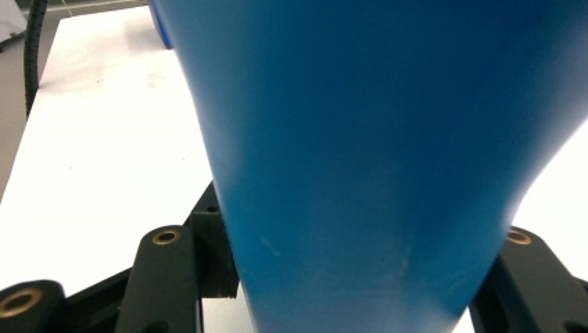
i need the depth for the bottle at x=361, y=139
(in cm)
4.0 centimeters, roughly.
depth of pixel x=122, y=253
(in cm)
Close to 17.8 centimeters.
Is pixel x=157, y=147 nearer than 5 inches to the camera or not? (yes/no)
no
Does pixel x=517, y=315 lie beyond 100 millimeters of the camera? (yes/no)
no
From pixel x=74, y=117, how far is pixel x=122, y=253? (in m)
Roughly 0.178 meters.
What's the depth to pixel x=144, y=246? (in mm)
Close to 71 millimeters.
